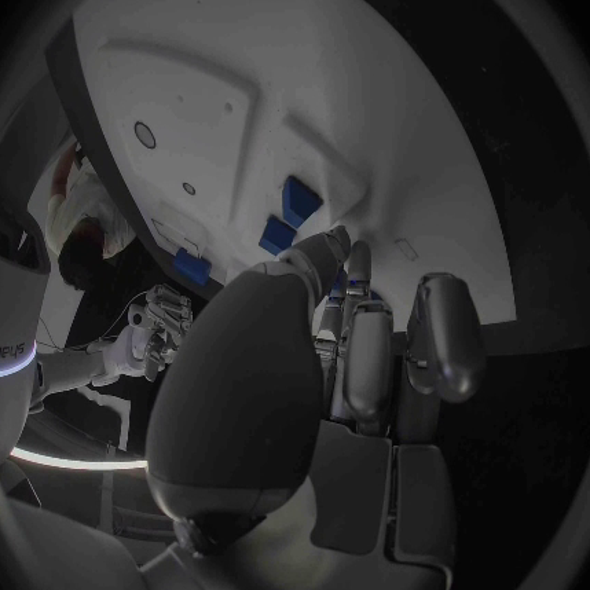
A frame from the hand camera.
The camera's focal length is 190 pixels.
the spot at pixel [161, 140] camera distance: 93 millimeters
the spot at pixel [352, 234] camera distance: 125 millimeters
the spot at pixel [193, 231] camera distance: 190 millimeters
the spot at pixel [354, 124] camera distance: 68 millimeters
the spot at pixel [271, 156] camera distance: 88 millimeters
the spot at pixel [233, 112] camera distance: 71 millimeters
